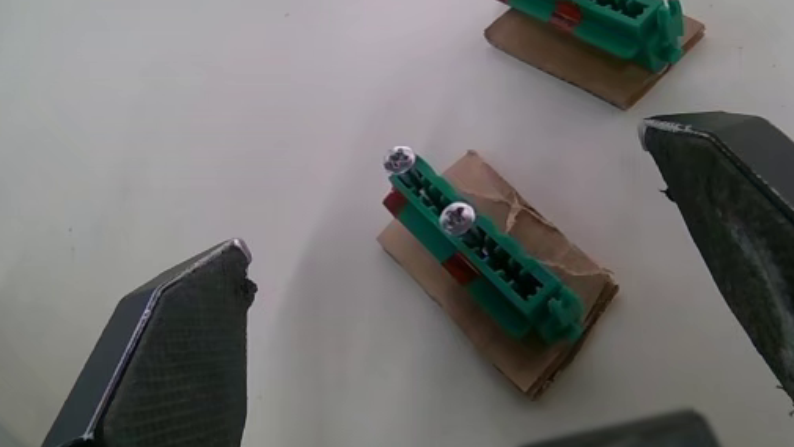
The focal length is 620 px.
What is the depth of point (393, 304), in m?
0.139
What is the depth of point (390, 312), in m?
0.139
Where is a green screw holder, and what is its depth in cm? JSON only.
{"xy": [508, 284], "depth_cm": 11.1}
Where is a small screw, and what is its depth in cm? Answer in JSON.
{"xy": [456, 221], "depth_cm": 11.5}
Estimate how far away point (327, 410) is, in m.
0.132
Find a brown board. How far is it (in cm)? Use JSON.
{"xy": [529, 362], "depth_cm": 11.6}
